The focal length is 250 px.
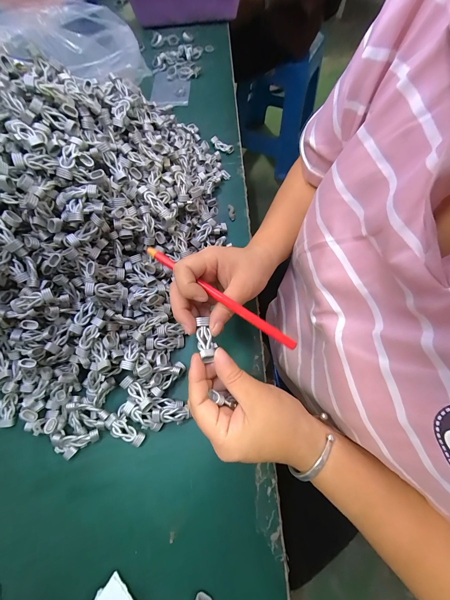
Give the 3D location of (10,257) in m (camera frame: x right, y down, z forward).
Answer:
(-0.229, -0.046, 0.267)

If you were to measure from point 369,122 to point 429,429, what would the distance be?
19.9 centimetres

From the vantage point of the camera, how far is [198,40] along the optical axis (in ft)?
1.820

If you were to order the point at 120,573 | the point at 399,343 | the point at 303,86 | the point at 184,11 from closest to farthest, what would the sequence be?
the point at 399,343
the point at 120,573
the point at 184,11
the point at 303,86

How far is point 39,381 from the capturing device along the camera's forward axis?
0.289 m

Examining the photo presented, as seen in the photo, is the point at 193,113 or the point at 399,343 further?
the point at 193,113

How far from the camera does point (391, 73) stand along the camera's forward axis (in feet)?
0.559

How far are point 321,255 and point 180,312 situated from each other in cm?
14.0

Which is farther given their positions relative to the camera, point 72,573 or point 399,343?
point 72,573

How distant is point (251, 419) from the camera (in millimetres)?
191

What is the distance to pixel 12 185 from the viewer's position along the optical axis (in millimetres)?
253

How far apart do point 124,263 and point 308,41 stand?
42.98 inches

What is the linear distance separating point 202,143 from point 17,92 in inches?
9.71

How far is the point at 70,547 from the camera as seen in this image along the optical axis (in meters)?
0.244

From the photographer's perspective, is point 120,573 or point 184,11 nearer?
point 120,573

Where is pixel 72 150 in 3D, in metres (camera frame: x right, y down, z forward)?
(-0.163, -0.160, 0.267)

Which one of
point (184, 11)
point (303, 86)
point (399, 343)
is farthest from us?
point (303, 86)

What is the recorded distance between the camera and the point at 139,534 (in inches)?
9.69

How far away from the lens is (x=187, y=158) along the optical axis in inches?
14.85

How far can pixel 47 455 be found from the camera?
0.911 ft

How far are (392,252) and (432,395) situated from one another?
0.091 m

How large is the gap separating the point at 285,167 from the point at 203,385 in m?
1.375

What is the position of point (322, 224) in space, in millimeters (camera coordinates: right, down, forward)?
(87, -68, 223)
